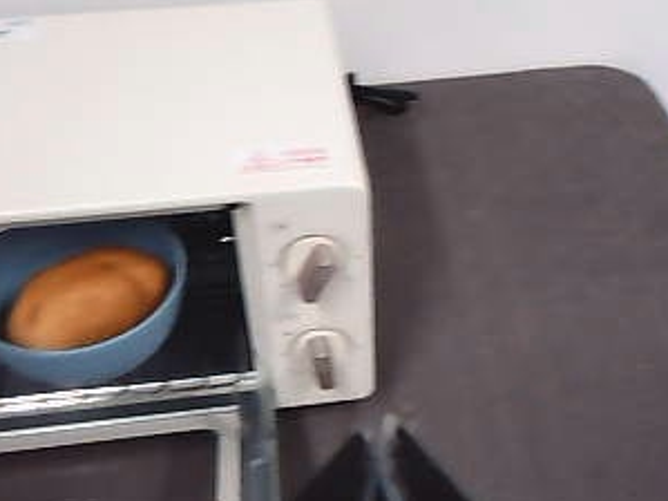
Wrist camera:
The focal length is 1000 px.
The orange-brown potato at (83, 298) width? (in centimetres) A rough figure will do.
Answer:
5 cm
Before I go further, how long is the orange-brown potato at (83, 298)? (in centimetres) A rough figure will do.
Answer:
10 cm
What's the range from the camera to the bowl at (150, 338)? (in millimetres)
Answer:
587 mm
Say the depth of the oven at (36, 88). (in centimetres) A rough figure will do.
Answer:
59 cm
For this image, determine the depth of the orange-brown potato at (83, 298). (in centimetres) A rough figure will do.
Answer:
57 cm
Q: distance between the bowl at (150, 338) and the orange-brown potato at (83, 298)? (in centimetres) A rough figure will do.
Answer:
4 cm
